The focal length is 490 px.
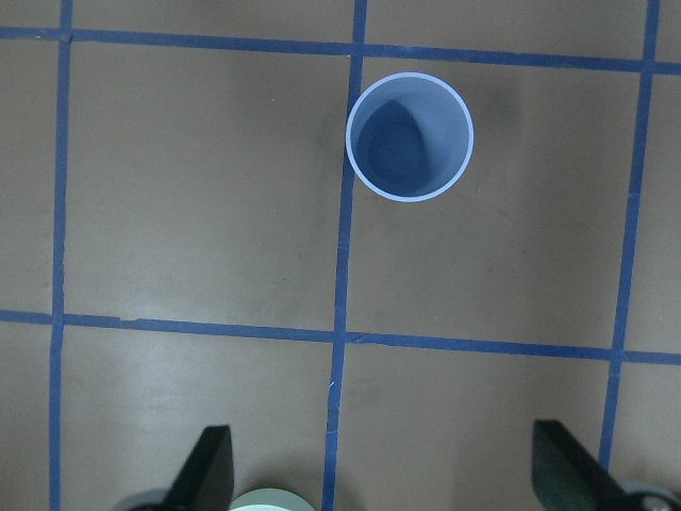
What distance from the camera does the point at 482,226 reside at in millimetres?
414

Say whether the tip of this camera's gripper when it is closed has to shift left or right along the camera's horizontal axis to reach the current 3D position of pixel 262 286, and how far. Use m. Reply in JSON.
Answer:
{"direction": "left", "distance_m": 0.081}

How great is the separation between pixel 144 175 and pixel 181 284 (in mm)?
98

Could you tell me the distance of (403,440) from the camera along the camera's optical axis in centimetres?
43.3

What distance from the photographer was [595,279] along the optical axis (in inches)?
16.38

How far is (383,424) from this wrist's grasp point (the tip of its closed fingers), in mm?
288

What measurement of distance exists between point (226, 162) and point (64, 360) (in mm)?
226

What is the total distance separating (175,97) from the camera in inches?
16.15

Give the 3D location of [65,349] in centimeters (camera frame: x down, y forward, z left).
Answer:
(8.3, 43.3, 24.3)

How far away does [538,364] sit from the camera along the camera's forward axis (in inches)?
16.69

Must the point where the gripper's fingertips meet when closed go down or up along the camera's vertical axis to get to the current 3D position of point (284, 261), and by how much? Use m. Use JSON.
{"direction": "up", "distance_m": 0.053}

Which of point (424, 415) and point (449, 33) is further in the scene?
point (424, 415)

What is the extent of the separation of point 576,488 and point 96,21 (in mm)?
461

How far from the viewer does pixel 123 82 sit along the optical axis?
0.410 meters

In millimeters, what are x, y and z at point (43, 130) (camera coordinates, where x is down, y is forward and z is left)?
(-105, 415, 252)

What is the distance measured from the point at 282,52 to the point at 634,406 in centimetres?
42.3

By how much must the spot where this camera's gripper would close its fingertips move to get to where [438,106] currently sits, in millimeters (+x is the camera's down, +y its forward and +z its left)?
(-159, 179, -54)

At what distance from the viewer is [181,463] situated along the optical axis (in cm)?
44.1

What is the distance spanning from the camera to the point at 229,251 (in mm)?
421

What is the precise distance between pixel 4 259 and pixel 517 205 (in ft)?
1.445

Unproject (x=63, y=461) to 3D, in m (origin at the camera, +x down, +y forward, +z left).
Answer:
(0.185, 0.443, 0.251)

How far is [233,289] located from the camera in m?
0.424

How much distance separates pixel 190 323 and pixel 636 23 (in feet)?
1.453
